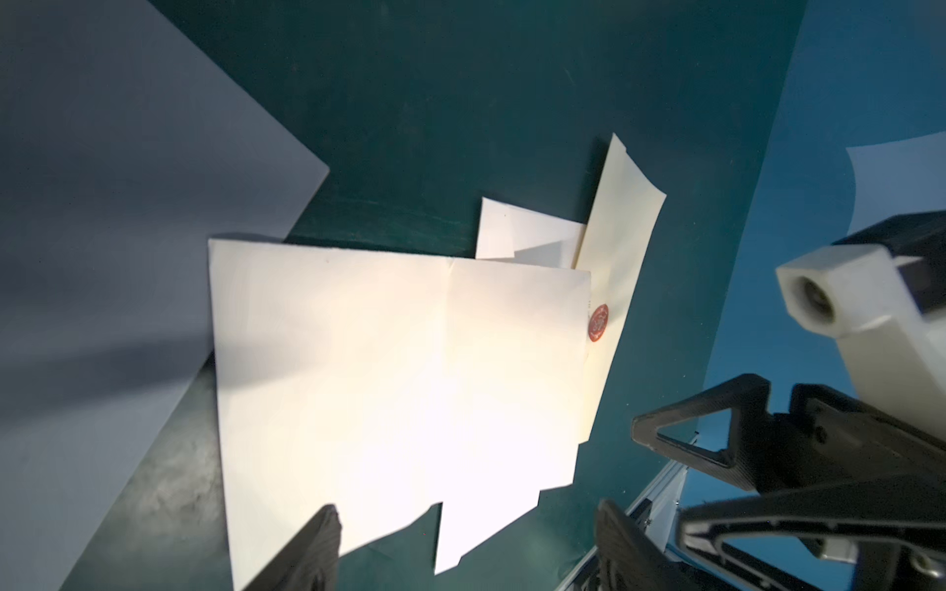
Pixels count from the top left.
To align with the gripper, the paper located at (399, 368) must be shifted in the image frame to the right.
Left/right direction to push the red wax seal to the paper located at (399, 368): left.
the depth move for the red wax seal to reach the paper located at (399, 368), relative to the camera, is closer
